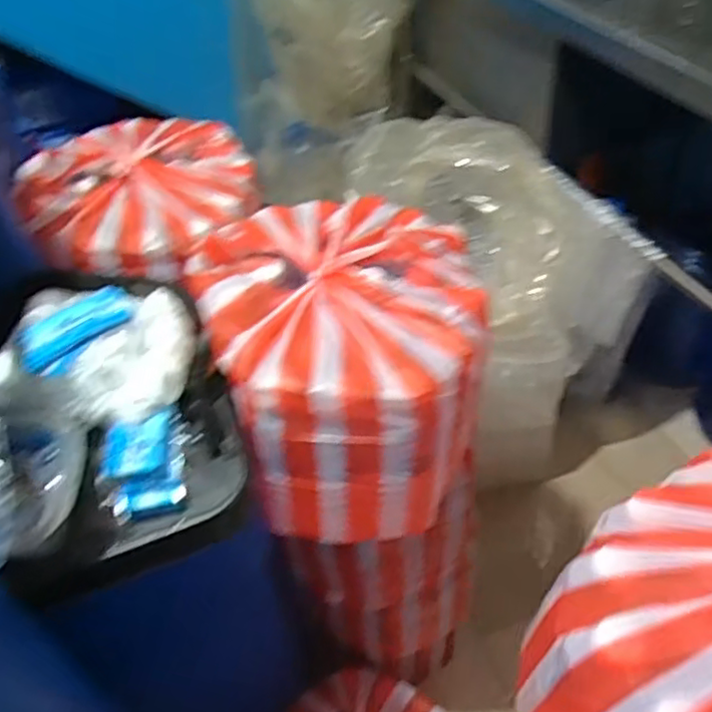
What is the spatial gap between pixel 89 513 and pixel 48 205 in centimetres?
44.7

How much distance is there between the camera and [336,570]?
0.853 meters

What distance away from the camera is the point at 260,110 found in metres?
1.708

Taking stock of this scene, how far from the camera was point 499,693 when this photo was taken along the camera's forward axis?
4.425 ft

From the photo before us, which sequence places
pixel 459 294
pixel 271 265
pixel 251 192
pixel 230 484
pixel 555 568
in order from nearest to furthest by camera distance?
1. pixel 230 484
2. pixel 459 294
3. pixel 271 265
4. pixel 251 192
5. pixel 555 568

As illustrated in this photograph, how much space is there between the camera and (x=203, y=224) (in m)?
0.785

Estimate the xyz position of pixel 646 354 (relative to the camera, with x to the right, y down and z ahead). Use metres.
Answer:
(0.661, -0.004, 1.516)

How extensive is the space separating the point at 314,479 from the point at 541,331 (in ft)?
2.189

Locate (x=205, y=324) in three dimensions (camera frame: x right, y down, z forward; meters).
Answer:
(-0.148, -0.031, 0.639)

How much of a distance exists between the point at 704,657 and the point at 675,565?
0.060 meters

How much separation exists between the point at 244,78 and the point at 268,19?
0.164 metres

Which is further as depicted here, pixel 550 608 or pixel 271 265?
pixel 271 265

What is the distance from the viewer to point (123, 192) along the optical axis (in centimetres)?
80.8

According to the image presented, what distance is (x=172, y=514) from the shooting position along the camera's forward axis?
1.800 ft

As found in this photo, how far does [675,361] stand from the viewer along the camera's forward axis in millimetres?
1538

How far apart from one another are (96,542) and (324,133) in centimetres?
142.5

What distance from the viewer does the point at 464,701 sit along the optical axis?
133.5cm

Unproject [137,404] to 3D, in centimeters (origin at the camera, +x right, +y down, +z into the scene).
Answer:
(-19.6, 4.3, 58.2)

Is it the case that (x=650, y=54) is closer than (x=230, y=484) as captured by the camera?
No

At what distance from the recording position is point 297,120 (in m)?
1.725

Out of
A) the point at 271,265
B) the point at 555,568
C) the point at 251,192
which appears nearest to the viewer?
the point at 271,265

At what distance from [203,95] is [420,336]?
1324 mm

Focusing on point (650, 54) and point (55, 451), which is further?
point (650, 54)
